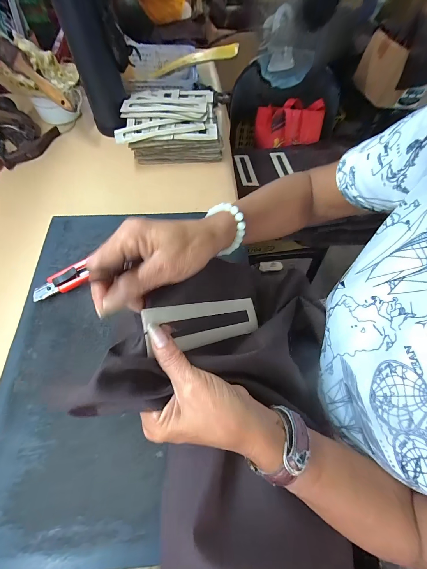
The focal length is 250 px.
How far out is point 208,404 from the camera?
0.171 metres

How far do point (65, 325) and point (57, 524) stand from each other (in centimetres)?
18.7

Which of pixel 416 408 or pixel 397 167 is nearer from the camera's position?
pixel 416 408

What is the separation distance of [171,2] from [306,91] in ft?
4.544

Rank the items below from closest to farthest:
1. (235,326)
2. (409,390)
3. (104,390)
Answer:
(104,390), (409,390), (235,326)

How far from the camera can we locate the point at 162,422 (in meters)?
0.177

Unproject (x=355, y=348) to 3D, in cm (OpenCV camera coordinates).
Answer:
(13.5, 6.1, 23.8)

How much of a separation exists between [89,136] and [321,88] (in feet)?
2.422

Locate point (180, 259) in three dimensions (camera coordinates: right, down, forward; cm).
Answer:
(-2.6, -2.0, 19.8)

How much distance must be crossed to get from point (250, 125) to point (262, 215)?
27.69 inches

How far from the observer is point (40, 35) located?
0.615 m

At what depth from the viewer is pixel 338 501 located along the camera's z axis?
194mm

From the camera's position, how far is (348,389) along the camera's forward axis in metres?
0.238

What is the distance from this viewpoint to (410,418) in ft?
0.585

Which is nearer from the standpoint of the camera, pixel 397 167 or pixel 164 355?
pixel 164 355

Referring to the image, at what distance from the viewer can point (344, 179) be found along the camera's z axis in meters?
0.263

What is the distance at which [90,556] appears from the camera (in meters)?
0.211

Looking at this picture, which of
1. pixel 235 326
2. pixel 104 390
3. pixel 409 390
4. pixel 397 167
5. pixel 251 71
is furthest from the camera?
pixel 251 71

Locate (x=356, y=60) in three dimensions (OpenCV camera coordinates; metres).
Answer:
(0.773, -1.214, 1.360)

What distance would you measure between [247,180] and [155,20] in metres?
1.592

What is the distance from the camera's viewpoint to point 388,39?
4.198ft

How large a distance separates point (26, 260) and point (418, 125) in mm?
618
